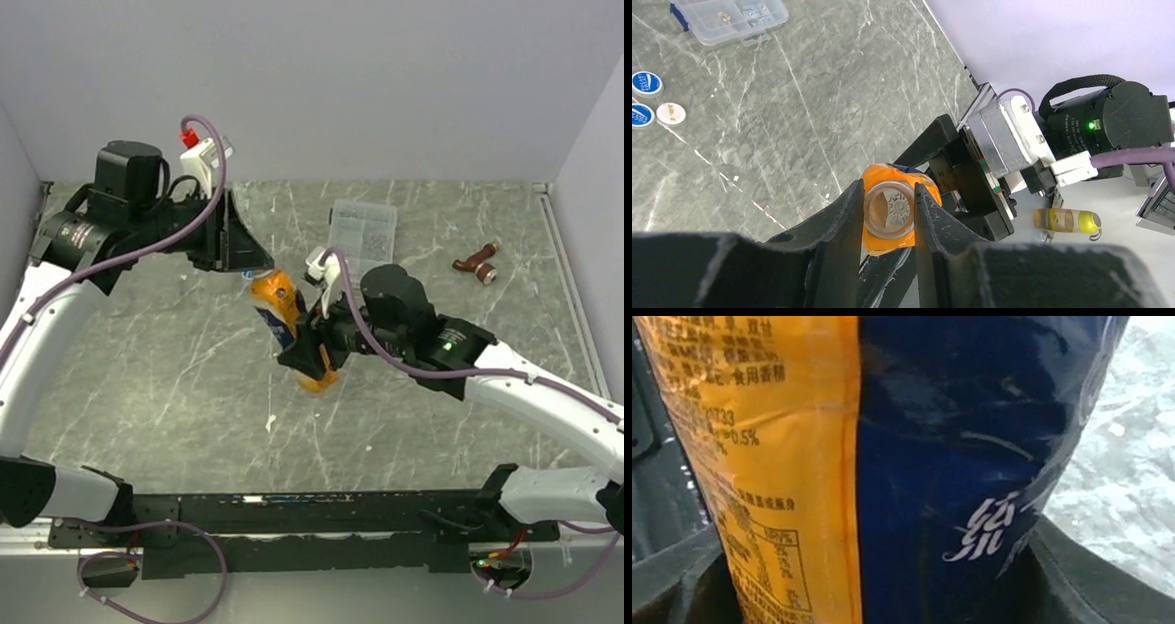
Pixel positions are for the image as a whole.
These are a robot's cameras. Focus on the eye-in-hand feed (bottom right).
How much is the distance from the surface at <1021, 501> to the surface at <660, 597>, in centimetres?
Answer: 5.0 centimetres.
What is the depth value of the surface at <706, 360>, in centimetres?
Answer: 6.3 centimetres.
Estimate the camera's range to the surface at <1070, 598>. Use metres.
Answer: 0.083 metres.
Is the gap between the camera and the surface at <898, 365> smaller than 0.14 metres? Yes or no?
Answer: Yes.
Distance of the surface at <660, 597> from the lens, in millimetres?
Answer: 83 millimetres.
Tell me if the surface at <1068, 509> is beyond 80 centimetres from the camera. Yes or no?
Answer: No.
